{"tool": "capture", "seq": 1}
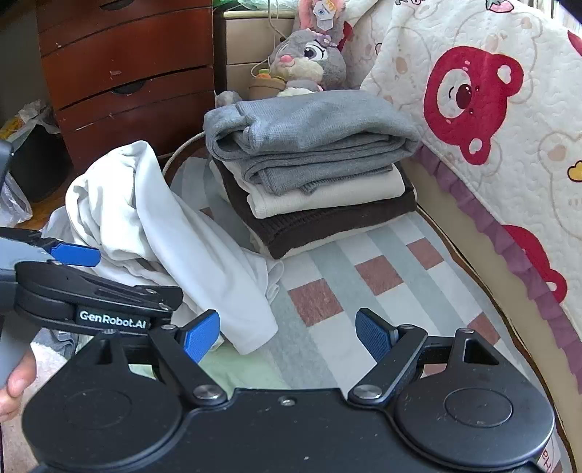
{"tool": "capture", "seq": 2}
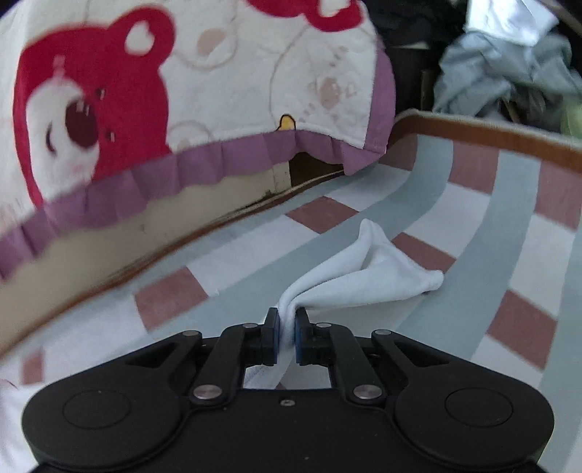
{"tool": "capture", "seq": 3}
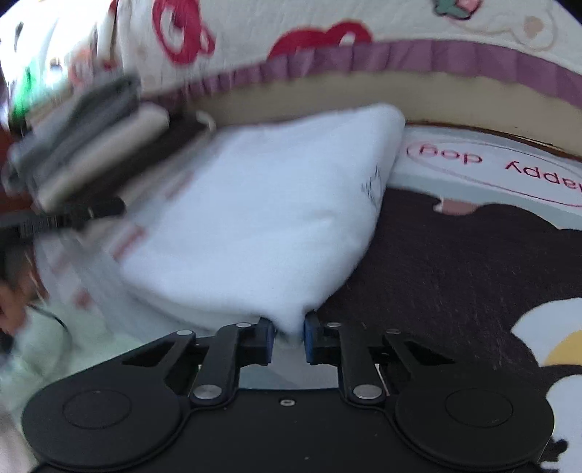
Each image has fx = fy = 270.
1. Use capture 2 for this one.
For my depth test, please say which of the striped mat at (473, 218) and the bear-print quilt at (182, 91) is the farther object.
The striped mat
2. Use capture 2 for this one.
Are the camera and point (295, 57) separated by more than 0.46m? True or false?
False
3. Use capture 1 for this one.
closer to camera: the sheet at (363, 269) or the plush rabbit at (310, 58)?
The sheet
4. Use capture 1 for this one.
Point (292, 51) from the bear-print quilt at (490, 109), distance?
Approx. 0.478m
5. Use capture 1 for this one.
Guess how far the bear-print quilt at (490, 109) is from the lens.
Approx. 0.319m
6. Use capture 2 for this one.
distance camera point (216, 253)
Approx. 0.287m
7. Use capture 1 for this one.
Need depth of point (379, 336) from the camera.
Approx. 0.098m
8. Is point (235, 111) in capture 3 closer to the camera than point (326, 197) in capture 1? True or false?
False
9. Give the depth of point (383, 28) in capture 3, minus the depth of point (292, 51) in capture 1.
-0.289m
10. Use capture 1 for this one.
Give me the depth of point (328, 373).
Approx. 0.339m
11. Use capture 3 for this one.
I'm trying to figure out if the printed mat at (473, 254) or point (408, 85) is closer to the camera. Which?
The printed mat at (473, 254)
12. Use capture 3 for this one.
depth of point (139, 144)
Approx. 0.417m
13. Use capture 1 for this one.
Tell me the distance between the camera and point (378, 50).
Approx. 0.474m
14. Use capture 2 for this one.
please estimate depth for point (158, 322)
Approx. 0.215m
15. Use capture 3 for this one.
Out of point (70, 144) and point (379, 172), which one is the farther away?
Point (70, 144)
